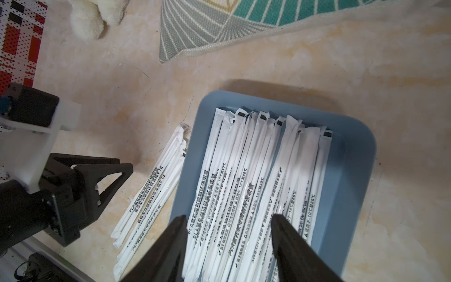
How far am I from the shallow slate-blue plastic storage tray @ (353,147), measured at the fingertips? Answer in a sentence.
The gap is 16.0 centimeters.
How far am I from the pillow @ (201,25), measured at the fingertips? Answer in a sentence.
The gap is 15.8 centimeters.
